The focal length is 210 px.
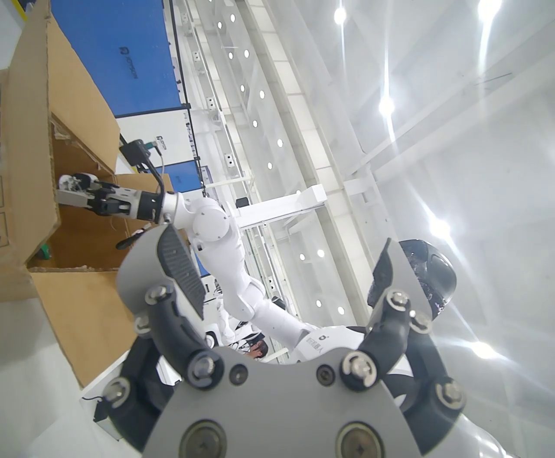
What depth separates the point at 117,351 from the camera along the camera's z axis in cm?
24.9

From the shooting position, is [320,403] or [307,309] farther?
[307,309]

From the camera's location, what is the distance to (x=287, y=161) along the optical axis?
19.626 feet

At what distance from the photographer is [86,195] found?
1.070 ft

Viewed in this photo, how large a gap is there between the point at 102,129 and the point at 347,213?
519.1 centimetres

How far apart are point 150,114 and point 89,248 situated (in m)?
3.079

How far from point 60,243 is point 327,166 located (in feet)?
17.406

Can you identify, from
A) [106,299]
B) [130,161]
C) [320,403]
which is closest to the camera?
[320,403]

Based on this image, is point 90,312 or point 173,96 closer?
point 90,312

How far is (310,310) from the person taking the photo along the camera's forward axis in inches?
271.24

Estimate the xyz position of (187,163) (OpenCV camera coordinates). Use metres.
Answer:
(-1.866, -1.277, 3.975)

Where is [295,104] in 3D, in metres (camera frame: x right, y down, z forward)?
(0.297, -3.210, 5.269)

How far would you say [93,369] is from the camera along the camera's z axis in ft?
0.647

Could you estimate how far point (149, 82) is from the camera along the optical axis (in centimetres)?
226.5

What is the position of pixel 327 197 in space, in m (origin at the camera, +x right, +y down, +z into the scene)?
(1.080, -0.779, 5.108)

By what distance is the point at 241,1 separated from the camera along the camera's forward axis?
223.75 inches

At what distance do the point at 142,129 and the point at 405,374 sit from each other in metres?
3.810

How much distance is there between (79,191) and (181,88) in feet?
9.482

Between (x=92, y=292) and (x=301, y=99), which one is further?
(x=301, y=99)

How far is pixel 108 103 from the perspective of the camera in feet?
7.707

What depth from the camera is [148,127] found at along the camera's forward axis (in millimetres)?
2901

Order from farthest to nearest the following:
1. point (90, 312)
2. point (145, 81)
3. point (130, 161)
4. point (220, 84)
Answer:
point (220, 84) → point (145, 81) → point (130, 161) → point (90, 312)

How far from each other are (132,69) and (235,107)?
5306 mm
